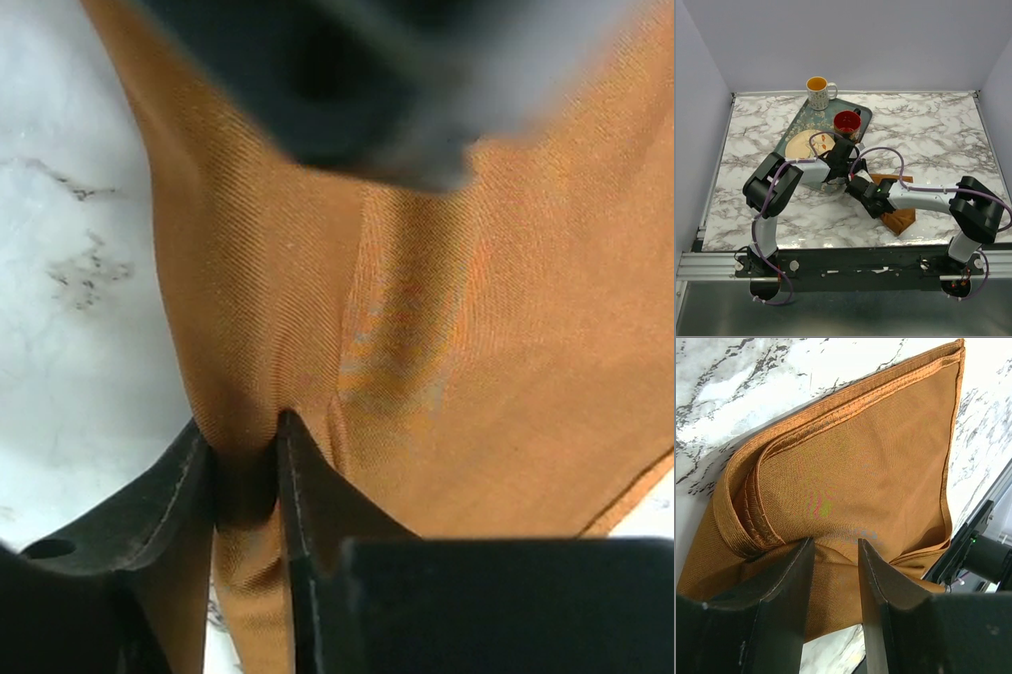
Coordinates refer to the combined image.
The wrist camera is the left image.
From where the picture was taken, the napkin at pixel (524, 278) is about 0.153m away.
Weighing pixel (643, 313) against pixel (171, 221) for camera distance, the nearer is pixel (171, 221).
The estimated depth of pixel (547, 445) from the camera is 0.186m.
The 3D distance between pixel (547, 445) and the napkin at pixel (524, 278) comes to 0.058m.
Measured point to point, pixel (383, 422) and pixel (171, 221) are 0.078m apart.
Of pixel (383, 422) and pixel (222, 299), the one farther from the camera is pixel (383, 422).
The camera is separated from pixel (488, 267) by 0.147m.
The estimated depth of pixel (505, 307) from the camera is 0.155m.
